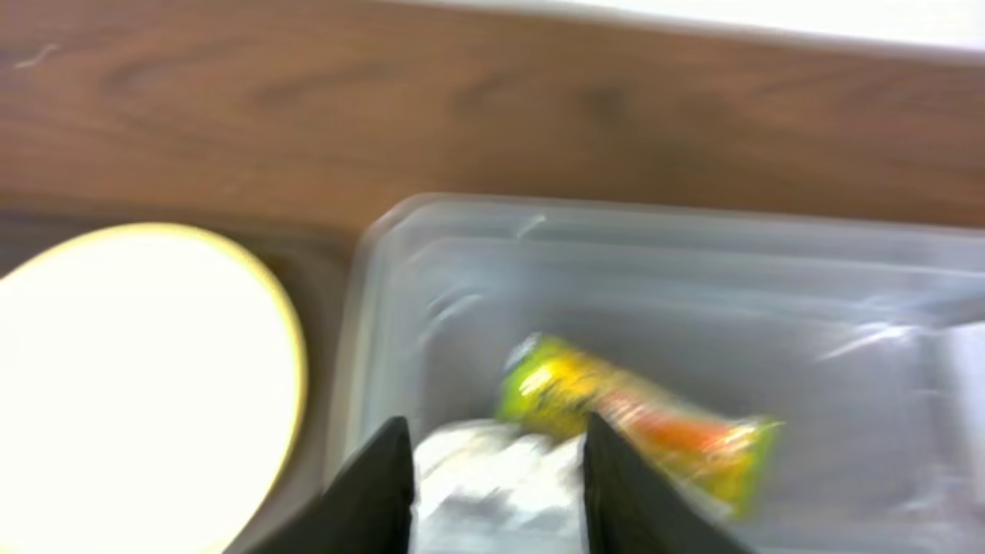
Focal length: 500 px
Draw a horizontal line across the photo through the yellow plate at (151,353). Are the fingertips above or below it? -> Below
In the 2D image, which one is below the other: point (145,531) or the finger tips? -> Point (145,531)
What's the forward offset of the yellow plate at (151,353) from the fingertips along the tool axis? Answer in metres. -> Approximately 0.156 m
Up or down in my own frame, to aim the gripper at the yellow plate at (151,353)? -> Down
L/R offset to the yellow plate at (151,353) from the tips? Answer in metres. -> Left by 0.185 m
